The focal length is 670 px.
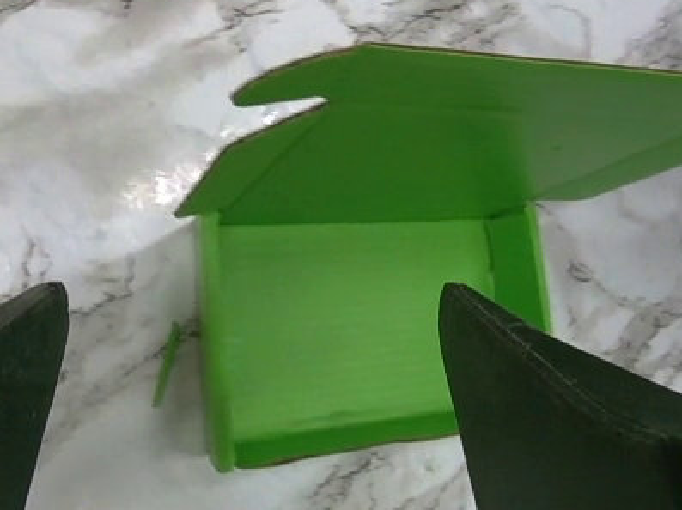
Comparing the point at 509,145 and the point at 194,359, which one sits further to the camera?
the point at 194,359

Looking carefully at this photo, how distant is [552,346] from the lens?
108 mm

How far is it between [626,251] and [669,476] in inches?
10.65

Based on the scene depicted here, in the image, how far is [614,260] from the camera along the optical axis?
0.31m

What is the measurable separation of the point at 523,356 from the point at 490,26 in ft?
0.75

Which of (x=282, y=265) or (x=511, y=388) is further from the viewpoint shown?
(x=282, y=265)

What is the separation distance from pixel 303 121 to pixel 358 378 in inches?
4.83

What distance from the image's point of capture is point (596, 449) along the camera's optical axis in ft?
0.27

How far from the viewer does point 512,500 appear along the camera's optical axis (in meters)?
0.11

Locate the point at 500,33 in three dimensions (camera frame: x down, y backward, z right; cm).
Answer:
(-9.8, -30.0, 7.0)

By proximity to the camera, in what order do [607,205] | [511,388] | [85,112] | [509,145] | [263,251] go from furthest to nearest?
[607,205] → [263,251] → [85,112] → [509,145] → [511,388]

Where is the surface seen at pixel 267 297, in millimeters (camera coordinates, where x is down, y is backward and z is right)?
(15, -238, -26)

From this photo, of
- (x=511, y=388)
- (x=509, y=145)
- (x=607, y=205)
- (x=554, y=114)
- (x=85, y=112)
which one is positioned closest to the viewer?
(x=511, y=388)

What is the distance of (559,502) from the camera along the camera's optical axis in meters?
0.09

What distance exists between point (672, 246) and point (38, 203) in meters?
0.28

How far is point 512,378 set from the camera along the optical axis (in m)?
0.11

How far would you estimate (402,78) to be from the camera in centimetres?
14.1

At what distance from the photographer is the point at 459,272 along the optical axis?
0.901 ft

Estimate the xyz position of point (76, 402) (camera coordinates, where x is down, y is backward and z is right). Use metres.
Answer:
(0.047, -0.208, -0.084)

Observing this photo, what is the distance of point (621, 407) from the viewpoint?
8.4 centimetres

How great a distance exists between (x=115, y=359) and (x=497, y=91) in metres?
0.14

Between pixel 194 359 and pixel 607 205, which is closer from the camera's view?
pixel 194 359

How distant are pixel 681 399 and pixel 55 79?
0.657 ft
